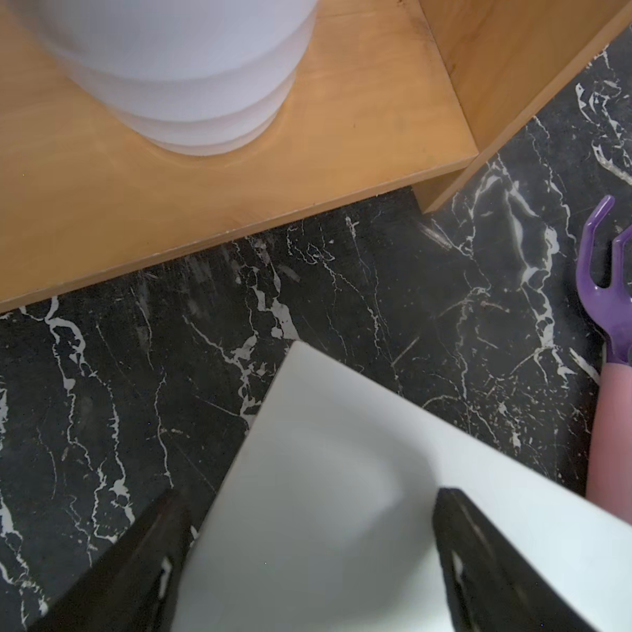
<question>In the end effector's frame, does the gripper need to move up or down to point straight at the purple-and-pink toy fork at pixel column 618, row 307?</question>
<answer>Down</answer>
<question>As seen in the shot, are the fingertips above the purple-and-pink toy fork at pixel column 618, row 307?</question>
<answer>No</answer>
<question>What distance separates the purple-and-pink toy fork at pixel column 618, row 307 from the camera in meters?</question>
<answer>0.253 meters</answer>
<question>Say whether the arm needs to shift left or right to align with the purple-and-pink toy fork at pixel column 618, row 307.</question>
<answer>Right</answer>
